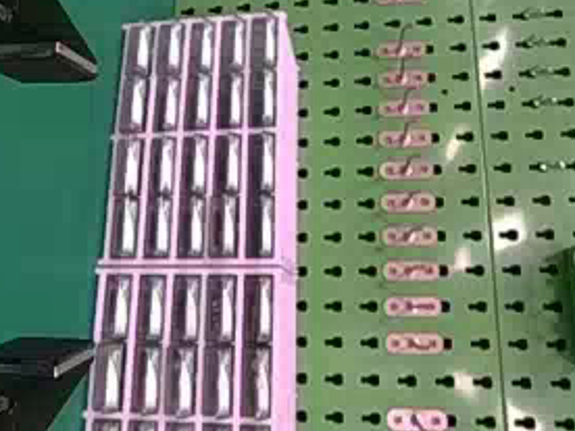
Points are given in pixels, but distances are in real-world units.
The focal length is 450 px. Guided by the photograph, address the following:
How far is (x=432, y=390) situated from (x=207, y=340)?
31.6 centimetres

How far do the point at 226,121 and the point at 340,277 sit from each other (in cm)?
27.2

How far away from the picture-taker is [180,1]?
78.9cm

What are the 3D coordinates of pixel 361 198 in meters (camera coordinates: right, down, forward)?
(0.110, -0.025, 0.670)

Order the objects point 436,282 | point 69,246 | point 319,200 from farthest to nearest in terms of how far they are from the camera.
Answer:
point 319,200 → point 436,282 → point 69,246

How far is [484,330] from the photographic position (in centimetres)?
60.9

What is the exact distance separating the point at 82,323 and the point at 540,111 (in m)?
0.686

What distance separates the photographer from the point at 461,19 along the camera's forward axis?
711mm

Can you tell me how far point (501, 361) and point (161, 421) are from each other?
438mm

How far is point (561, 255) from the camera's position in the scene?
2.009ft

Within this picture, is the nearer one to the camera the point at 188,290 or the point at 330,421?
the point at 188,290

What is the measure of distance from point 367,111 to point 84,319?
0.500 metres

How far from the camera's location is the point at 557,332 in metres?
0.594

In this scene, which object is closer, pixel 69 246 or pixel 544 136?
pixel 69 246

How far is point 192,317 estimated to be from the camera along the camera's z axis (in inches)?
20.12

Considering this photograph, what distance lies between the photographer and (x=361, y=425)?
60.7cm

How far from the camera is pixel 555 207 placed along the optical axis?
2.057ft

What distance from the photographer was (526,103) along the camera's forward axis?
2.195 feet

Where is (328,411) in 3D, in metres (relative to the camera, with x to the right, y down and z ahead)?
(0.056, 0.269, 0.616)

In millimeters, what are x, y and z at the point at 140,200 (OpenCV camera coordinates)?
(-178, -18, 550)

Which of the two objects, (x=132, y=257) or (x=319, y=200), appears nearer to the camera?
(x=132, y=257)

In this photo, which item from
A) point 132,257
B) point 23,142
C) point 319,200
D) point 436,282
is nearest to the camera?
point 23,142

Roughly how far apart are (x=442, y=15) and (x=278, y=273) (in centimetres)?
50.7
